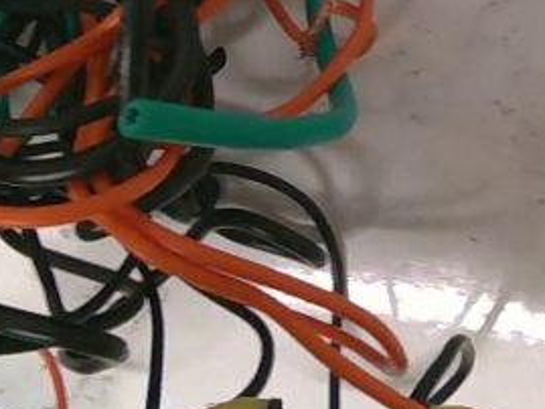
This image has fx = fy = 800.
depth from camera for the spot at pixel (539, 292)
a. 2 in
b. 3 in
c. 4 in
c

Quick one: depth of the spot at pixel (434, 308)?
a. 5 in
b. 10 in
a

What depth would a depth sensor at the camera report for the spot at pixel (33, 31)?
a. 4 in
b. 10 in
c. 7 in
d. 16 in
a

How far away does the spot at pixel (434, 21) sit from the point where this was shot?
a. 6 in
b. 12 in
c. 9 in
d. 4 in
d

